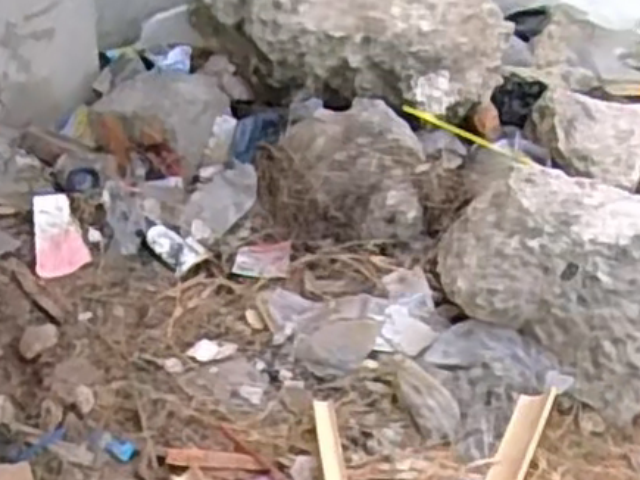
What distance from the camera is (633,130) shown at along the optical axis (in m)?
1.355

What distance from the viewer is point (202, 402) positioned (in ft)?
3.545

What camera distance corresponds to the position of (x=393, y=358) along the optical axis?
1.139 metres

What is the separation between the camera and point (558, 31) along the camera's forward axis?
5.509ft

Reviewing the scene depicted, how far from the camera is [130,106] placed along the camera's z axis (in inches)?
55.60

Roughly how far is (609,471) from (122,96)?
0.863 metres

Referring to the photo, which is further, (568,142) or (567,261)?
(568,142)

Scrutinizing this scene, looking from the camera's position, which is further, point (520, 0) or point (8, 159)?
point (520, 0)

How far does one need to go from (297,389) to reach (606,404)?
0.363 m

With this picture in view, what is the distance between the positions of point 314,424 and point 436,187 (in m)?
0.412

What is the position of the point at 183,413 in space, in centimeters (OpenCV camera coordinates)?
(-15.2, 19.3, 106.4)

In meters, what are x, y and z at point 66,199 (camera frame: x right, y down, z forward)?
(-0.346, -0.055, 1.321)

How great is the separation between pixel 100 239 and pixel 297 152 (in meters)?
0.288

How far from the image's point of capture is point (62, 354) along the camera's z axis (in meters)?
1.117

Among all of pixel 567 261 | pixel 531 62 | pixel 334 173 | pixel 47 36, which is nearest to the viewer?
pixel 567 261

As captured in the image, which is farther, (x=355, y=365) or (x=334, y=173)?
(x=334, y=173)

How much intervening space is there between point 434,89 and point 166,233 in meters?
0.426

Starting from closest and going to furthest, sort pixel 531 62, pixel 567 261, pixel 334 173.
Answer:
pixel 567 261
pixel 334 173
pixel 531 62

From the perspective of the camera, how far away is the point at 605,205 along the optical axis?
1.109 m

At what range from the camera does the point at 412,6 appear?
1.379m

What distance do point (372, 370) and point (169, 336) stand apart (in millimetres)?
248

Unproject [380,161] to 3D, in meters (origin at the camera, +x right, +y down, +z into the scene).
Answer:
(0.080, -0.104, 1.273)

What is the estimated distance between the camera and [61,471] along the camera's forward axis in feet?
3.171
